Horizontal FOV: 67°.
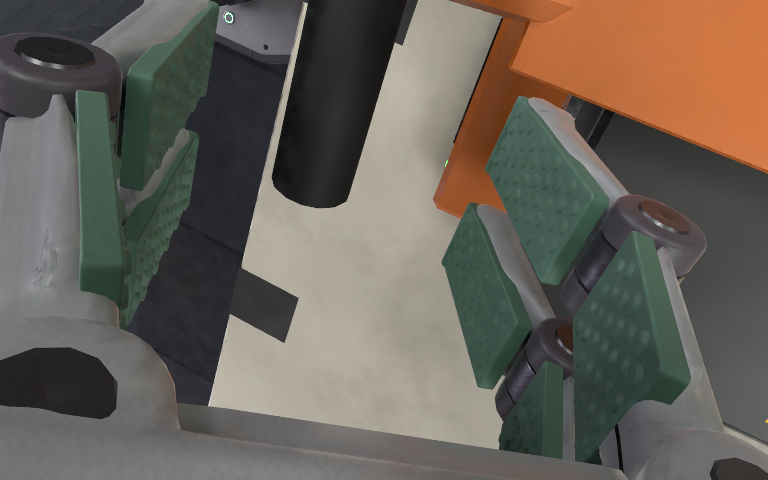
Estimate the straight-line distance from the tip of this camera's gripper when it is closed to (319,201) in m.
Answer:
0.038

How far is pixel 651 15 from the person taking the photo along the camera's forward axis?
0.140 metres

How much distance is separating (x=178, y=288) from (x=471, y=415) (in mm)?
1388

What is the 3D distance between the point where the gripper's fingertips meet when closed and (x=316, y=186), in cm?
3.6

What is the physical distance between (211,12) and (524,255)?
0.282ft

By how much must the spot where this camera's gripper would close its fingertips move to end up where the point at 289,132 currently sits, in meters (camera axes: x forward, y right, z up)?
(0.030, -0.018, 0.016)

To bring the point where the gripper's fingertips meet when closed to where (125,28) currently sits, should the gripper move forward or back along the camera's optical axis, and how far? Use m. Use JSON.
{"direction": "back", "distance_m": 0.036}

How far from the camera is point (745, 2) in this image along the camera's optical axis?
0.434 ft

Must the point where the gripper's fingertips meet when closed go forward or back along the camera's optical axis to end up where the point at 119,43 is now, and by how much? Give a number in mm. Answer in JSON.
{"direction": "back", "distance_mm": 42}

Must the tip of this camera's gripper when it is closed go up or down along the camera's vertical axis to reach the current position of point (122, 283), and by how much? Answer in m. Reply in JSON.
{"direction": "down", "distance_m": 0.017}

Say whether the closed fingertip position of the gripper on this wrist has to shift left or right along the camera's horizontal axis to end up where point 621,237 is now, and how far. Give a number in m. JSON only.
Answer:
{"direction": "right", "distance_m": 0.047}

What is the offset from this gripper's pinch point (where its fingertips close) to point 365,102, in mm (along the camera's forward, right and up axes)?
(24, 3, 23)

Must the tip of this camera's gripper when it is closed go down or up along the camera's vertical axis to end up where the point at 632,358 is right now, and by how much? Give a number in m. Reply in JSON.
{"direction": "down", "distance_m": 0.028}

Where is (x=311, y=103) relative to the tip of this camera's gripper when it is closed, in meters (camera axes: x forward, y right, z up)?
(0.022, -0.011, 0.022)

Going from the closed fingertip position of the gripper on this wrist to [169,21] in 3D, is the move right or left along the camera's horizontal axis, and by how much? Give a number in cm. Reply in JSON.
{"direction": "left", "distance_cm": 2.9}

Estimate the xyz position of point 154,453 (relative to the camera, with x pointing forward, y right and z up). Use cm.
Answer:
(3.4, -1.3, -1.3)

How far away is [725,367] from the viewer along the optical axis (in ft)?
0.633

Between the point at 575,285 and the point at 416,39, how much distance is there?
24.3 centimetres

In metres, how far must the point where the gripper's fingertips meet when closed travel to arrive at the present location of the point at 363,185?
0.239

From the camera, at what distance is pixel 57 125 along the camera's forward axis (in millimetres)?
65
